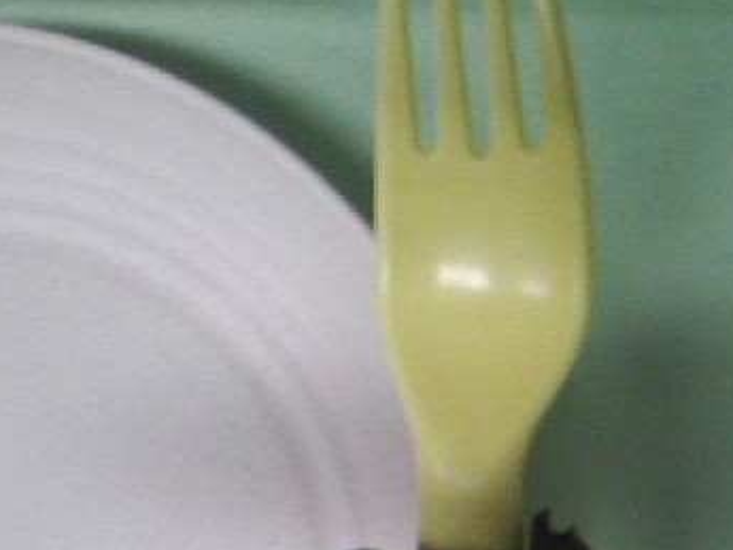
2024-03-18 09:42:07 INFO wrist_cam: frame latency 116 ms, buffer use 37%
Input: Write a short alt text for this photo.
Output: Yellow-green fork beside a white plate on a green surface
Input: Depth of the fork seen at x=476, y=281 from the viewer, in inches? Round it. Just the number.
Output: 4
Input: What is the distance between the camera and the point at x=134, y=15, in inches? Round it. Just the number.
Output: 9
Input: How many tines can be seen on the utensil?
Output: Four tines
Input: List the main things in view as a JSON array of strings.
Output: ["yellow-green fork", "white plate", "green surface"]
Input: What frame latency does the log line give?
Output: 116 ms
